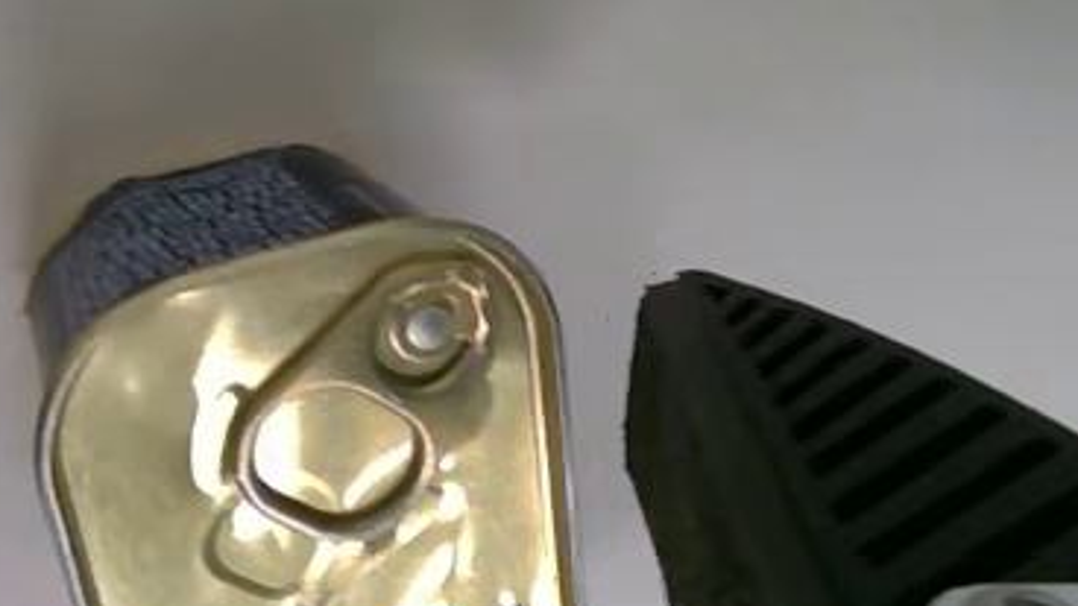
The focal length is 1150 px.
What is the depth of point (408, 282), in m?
0.112
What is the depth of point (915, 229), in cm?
19.5
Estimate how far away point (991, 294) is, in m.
0.206
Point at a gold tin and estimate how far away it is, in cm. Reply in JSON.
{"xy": [300, 446], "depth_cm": 11.3}
